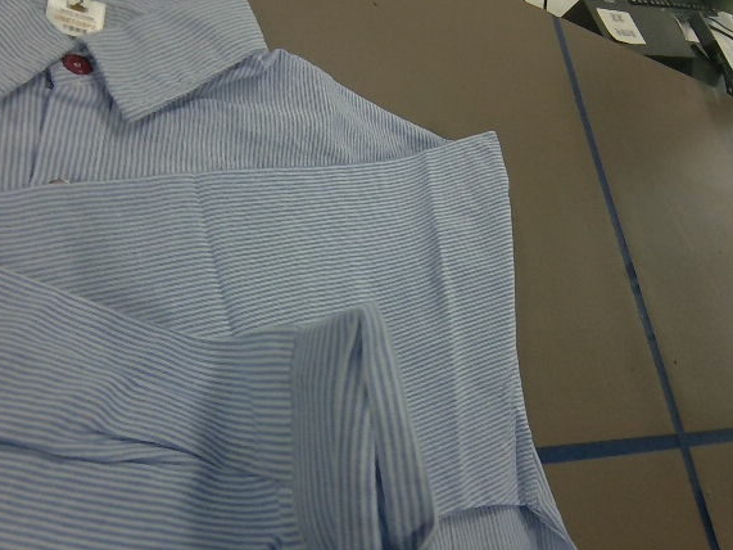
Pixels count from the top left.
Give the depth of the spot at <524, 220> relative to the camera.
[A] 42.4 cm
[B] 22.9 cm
A

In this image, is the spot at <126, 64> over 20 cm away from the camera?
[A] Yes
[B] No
A

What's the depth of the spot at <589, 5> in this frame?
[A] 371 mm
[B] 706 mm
B

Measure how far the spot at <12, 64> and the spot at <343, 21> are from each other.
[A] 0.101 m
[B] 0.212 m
B

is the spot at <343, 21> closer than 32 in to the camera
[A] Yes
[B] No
A

